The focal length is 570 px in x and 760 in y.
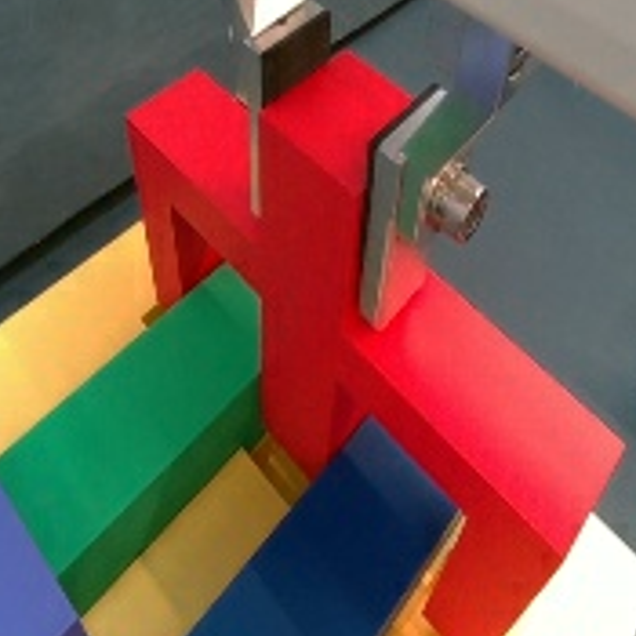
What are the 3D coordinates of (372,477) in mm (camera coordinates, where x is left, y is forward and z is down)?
(-17, 178, 38)

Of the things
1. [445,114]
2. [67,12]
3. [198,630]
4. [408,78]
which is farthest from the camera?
[408,78]

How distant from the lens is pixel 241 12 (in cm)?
12.3

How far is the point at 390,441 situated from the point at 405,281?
0.202 feet

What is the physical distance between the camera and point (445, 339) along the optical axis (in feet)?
0.47

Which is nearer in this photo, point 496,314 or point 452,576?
point 452,576

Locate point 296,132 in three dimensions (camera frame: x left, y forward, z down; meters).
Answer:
(0.005, 0.127, -0.031)

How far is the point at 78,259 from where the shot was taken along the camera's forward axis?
318 millimetres

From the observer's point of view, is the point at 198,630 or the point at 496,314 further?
the point at 496,314

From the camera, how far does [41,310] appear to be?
0.755 ft

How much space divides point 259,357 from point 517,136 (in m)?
0.29

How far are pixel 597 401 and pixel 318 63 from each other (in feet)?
0.78

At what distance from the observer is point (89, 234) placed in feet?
1.08

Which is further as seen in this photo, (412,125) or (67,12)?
(67,12)

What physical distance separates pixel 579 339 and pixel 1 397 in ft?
0.95

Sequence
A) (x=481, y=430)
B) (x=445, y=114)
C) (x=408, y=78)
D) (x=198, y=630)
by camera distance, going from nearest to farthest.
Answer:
1. (x=445, y=114)
2. (x=481, y=430)
3. (x=198, y=630)
4. (x=408, y=78)

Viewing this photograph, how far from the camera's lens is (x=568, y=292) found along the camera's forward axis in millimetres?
343

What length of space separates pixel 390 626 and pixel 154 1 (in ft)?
1.00

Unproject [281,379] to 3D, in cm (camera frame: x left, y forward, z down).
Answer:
(1.2, 18.0, 1.5)

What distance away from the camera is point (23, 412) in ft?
0.68

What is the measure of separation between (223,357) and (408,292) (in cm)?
7.8

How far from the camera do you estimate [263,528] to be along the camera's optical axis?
0.19 meters

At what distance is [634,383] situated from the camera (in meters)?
0.31
